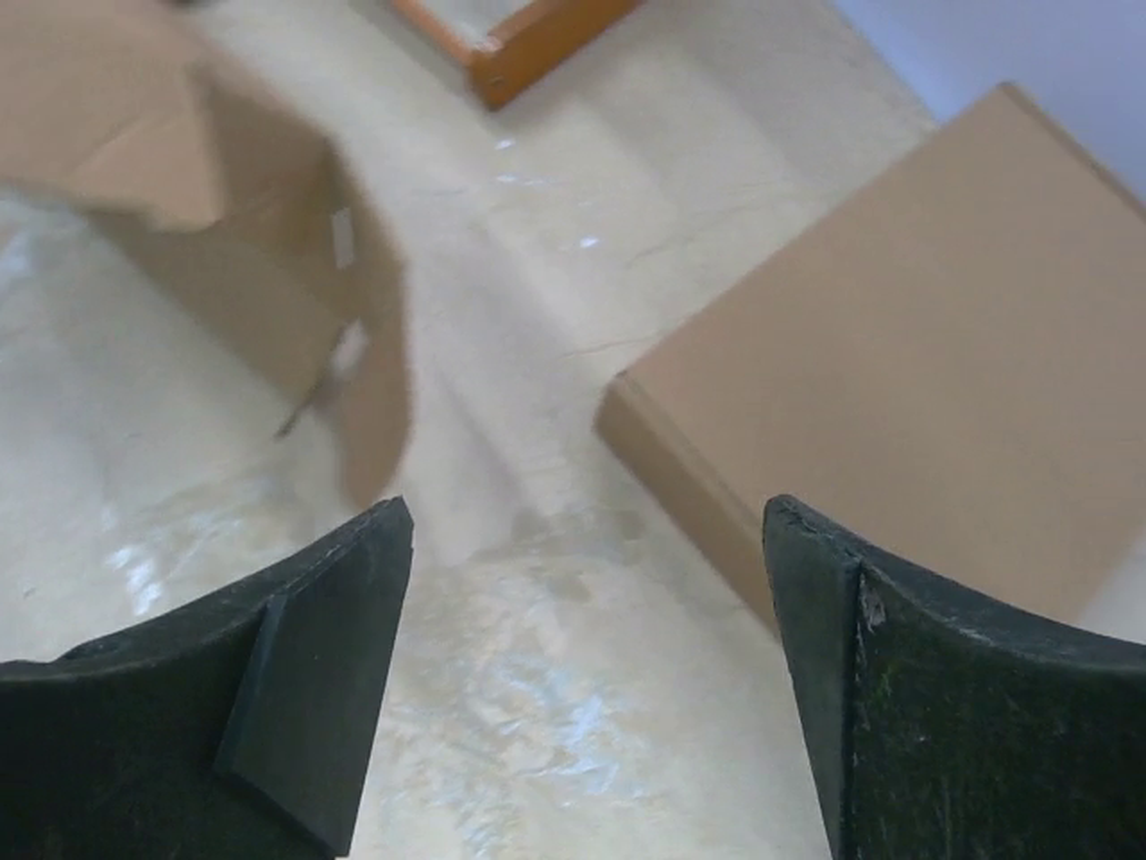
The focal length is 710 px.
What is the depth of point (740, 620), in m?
0.31
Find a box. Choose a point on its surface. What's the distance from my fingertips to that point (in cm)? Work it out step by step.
Where the fingertips would meet: pixel (579, 514), depth ~ 15.0 cm
Box: pixel (924, 371), depth ~ 28.7 cm
Ahead = object depth - fingertip depth = 28.7 - 15.0 = 13.7 cm
Right of the fingertips ~ 14.0 cm
Down from the fingertips ~ -4.4 cm
Straight-line distance = sqrt(ahead**2 + right**2 + down**2) = sqrt(13.7**2 + 14.0**2 + (-4.4)**2) = 20.1 cm
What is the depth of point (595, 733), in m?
0.29
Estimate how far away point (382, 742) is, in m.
0.28
